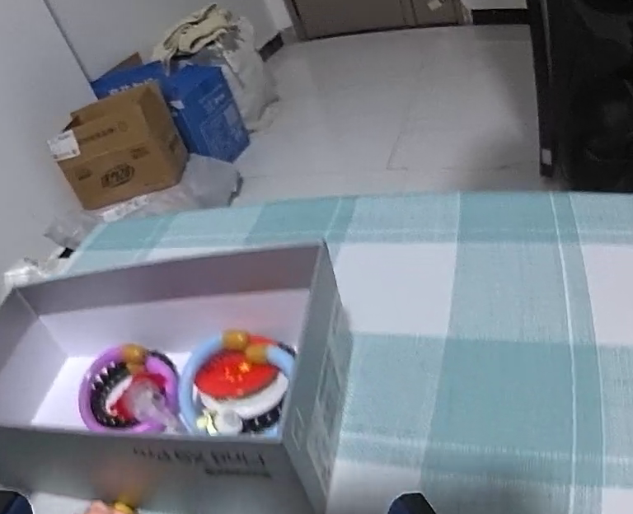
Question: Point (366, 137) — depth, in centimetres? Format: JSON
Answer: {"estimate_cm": 141.4}

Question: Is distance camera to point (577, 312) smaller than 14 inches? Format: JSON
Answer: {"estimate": true}

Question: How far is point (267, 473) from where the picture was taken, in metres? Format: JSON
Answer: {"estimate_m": 0.148}

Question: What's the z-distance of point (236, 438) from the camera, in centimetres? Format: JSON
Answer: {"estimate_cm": 13.9}

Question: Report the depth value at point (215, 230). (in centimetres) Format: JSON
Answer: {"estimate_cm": 36.6}

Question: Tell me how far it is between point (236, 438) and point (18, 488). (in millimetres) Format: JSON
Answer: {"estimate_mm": 161}

